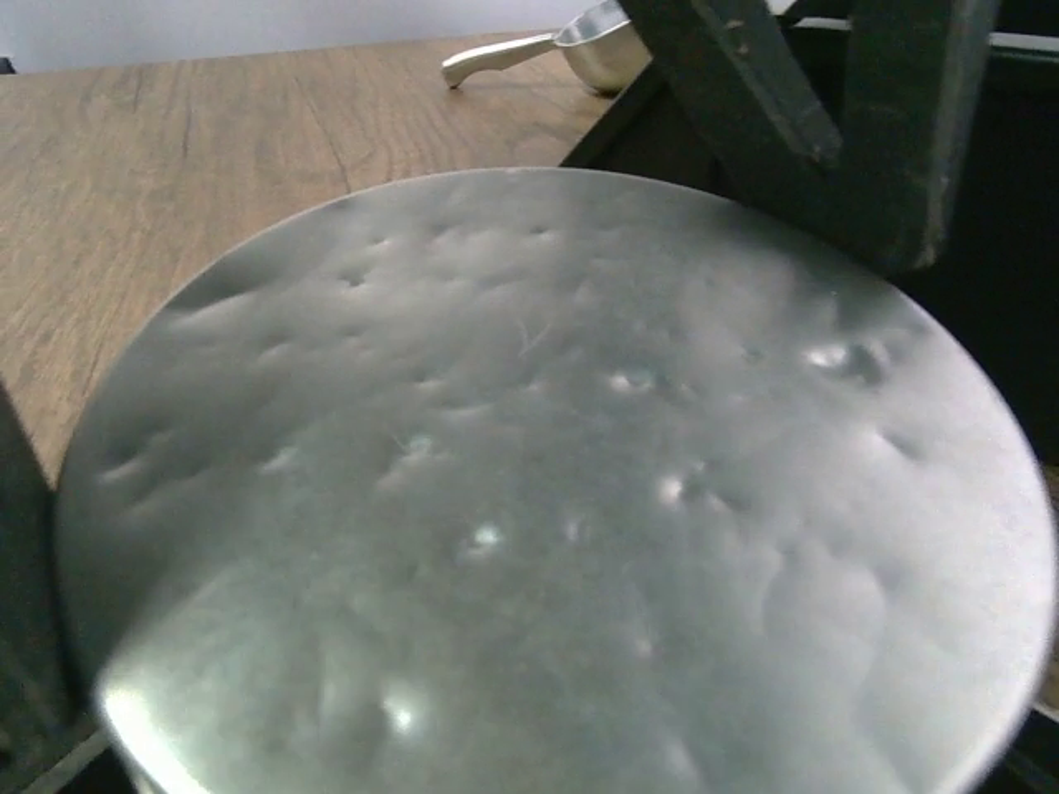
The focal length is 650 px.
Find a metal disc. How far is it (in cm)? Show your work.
Location: (553, 480)
Edges: (62, 481), (1039, 481)
Apparent span = 1039 - 62 = 977 px
Actual span ≈ 7.7 cm
Depth = focal length × actual span / apparent span = 650 × 7.7 / 977 = 5.1 cm
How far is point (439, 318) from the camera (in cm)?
6.6
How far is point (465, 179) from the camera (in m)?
0.086
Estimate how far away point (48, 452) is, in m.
0.147
